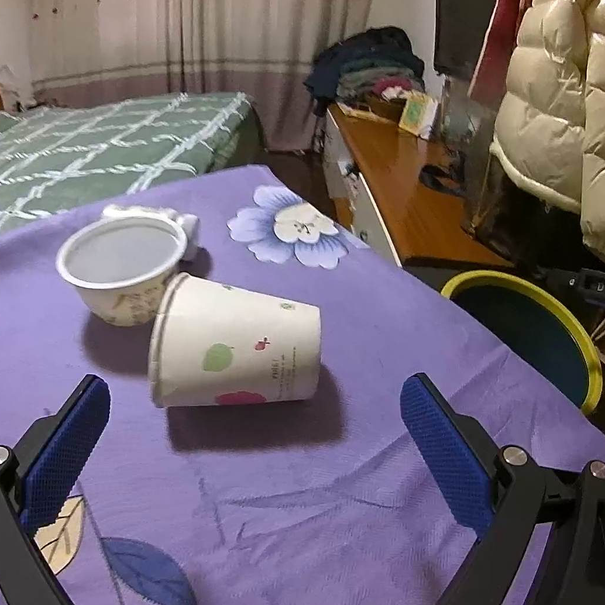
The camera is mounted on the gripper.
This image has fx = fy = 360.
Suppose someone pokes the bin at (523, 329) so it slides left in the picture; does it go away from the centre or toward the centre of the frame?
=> toward the centre
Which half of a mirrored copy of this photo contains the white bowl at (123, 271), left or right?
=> right
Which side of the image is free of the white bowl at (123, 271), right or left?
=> right
